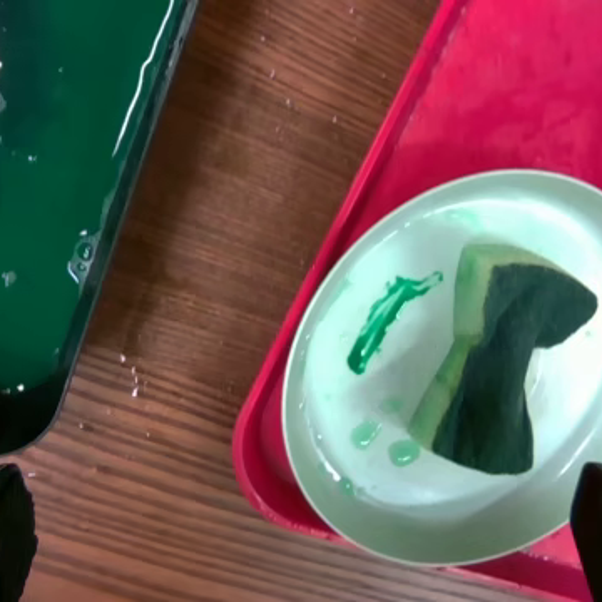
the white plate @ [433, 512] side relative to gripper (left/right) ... Right.
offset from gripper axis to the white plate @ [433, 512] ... 6 cm right, 14 cm down.
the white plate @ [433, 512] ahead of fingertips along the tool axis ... 12 cm.
